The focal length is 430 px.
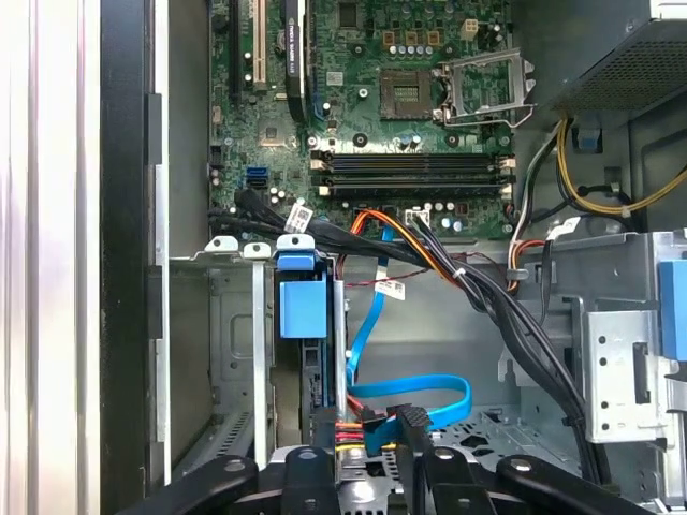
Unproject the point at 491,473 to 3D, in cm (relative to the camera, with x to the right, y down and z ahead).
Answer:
(4.0, 5.6, 11.2)

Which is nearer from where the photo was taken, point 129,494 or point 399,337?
point 129,494

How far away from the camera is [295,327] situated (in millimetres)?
195

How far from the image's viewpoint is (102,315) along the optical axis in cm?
17.6

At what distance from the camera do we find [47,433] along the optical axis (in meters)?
0.341

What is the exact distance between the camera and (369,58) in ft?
1.135

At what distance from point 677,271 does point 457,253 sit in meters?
0.167

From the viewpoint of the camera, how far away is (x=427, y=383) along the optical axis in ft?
0.754

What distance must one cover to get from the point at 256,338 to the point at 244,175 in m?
0.178

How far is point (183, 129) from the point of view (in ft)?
0.866

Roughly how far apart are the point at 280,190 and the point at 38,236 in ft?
0.677

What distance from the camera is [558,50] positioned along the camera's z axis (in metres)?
0.289

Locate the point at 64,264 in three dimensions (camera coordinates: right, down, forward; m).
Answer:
(-0.228, 0.000, 0.347)

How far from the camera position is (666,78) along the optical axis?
0.271 metres

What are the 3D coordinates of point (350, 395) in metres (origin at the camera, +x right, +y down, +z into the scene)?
(0.005, 0.078, 0.253)

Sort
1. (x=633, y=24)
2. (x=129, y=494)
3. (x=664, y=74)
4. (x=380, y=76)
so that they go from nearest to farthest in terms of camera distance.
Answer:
(x=129, y=494) < (x=633, y=24) < (x=664, y=74) < (x=380, y=76)

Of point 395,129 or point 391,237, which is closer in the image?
point 391,237

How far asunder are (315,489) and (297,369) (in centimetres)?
10.6

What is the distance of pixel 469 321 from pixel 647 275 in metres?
0.166

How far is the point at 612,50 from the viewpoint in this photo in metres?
0.236

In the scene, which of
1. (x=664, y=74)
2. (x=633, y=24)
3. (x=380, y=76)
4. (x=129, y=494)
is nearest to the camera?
(x=129, y=494)
